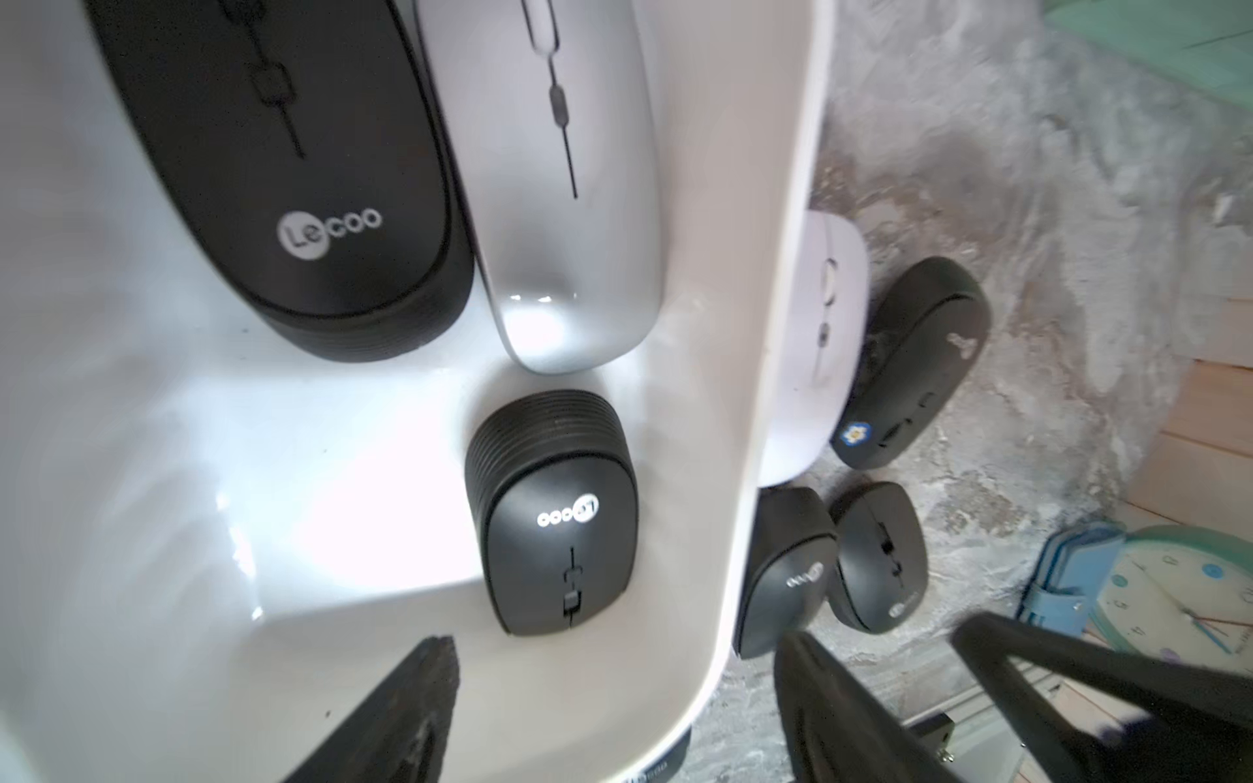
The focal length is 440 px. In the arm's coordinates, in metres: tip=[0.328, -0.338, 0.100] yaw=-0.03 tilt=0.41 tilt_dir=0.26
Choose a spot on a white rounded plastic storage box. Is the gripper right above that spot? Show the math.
White rounded plastic storage box: pixel (237, 528)
Spot straight below the gripper: (551, 511)
Offset right in the picture ≈ -0.091 m
Offset up in the picture ≈ -0.001 m
Picture right, in the arm's axes = (cos(yaw), sin(yaw)) = (cos(-0.03), sin(-0.03)) = (1.000, -0.030)
Picture up, in the arm's axes = (-sin(yaw), cos(yaw)) = (0.030, 1.000)
Move = offset right × picture right + offset up × picture up = -0.091 × (1.000, -0.030) + (-0.001) × (0.030, 1.000) = (-0.091, 0.002) m
New position = tip + move = (0.328, -0.338) + (-0.091, 0.002) = (0.237, -0.336) m
Distance to move = √((-0.091)² + 0.002²) = 0.091 m
Lined up (within 0.02 m)? 0.091 ≥ 0.02, so no
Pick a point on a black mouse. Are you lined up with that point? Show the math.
Black mouse: pixel (928, 327)
Spot straight below the gripper: (551, 511)
Offset right in the picture ≈ 0.167 m
Offset up in the picture ≈ 0.043 m
Picture right, in the arm's axes = (cos(yaw), sin(yaw)) = (cos(-0.03), sin(-0.03)) = (1.000, -0.030)
Picture up, in the arm's axes = (-sin(yaw), cos(yaw)) = (0.030, 1.000)
Move = offset right × picture right + offset up × picture up = 0.167 × (1.000, -0.030) + 0.043 × (0.030, 1.000) = (0.168, 0.038) m
New position = tip + move = (0.328, -0.338) + (0.168, 0.038) = (0.496, -0.300) m
Distance to move = √(0.168² + 0.038²) = 0.172 m
Lined up (within 0.02 m)? 0.172 ≥ 0.02, so no
